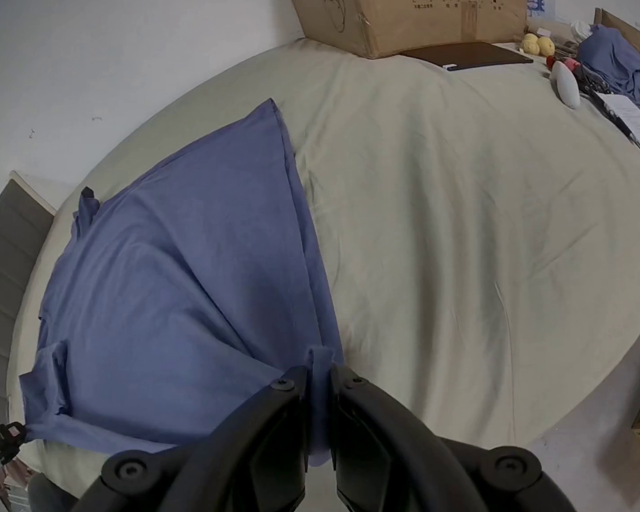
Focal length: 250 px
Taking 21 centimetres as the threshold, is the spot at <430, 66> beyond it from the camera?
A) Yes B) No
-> A)
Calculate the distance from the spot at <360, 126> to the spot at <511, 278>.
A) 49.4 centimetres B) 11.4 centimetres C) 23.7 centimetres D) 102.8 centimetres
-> C)
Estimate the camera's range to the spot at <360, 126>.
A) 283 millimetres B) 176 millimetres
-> A)
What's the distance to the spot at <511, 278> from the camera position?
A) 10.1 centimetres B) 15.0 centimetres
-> B)
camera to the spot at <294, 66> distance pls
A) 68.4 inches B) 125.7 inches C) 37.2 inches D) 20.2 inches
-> D)
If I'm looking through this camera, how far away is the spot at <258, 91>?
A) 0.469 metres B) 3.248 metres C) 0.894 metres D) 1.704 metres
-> A)
